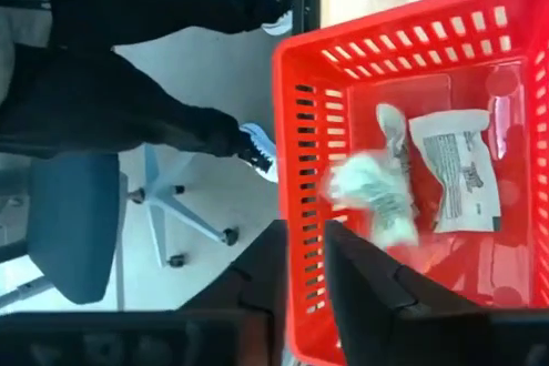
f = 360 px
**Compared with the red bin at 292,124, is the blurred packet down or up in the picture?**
Down.

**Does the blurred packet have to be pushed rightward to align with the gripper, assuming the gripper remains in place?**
No.

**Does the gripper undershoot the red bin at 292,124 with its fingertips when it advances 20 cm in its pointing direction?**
No.

